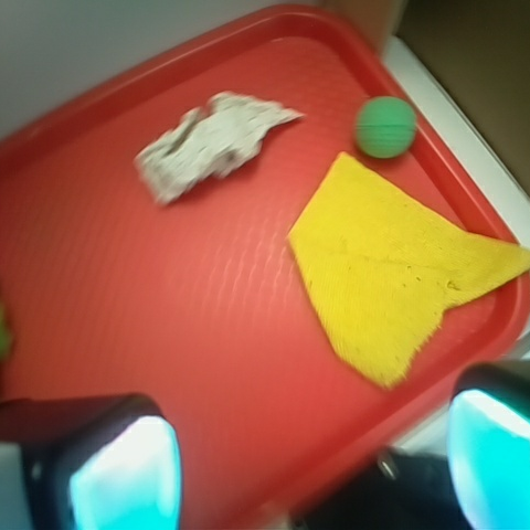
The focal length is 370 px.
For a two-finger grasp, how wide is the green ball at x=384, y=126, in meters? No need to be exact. 0.04m.
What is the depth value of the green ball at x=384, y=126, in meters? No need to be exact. 0.24m.
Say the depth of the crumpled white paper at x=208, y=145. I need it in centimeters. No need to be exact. 25cm.
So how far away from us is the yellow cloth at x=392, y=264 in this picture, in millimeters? 249mm.
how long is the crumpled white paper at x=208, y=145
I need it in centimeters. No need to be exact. 11cm.
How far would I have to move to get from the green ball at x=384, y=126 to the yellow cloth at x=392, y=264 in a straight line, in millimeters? 93mm.
